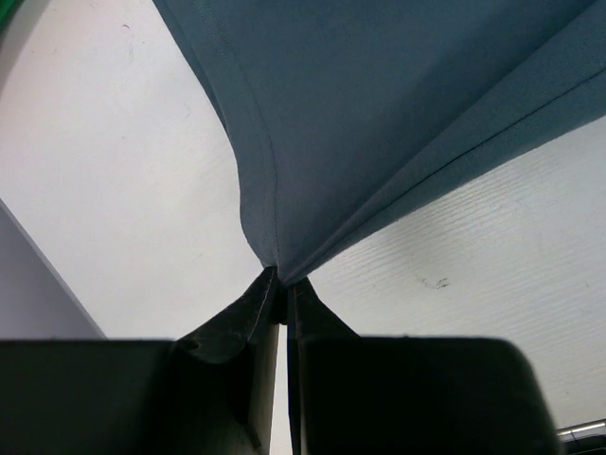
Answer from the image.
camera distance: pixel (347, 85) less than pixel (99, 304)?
Yes

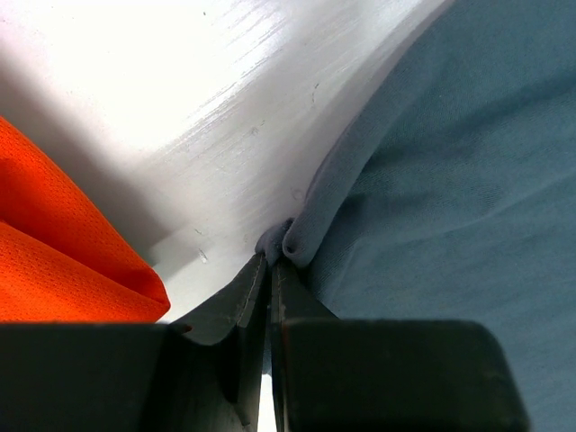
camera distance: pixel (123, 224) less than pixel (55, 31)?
No

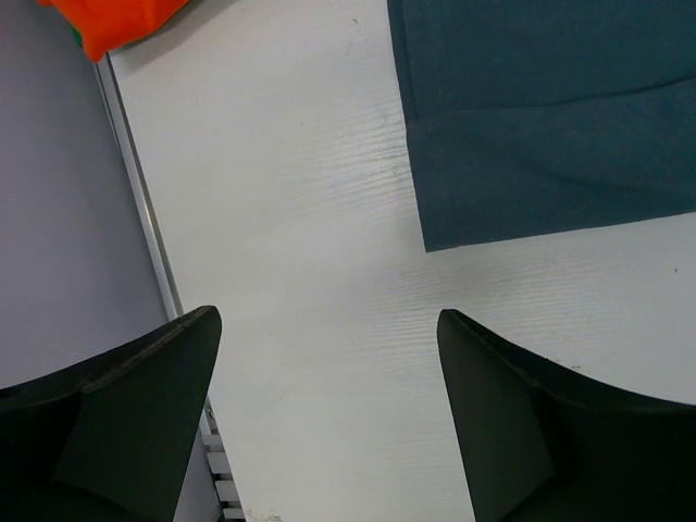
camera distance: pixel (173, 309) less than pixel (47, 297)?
No

